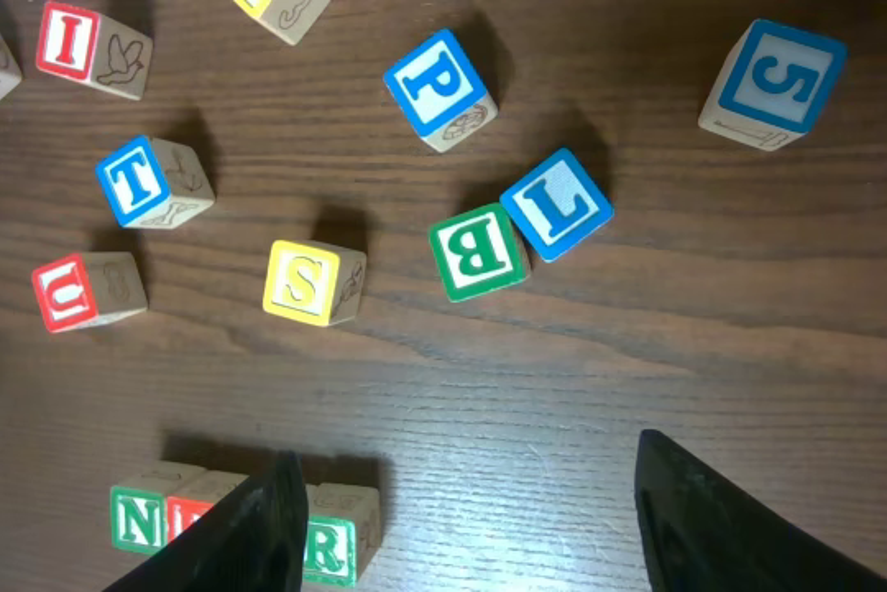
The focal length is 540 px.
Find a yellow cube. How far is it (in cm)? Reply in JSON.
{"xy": [316, 272], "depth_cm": 21.1}
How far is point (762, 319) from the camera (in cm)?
20.4
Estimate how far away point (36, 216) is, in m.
0.28
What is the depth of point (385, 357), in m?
0.24
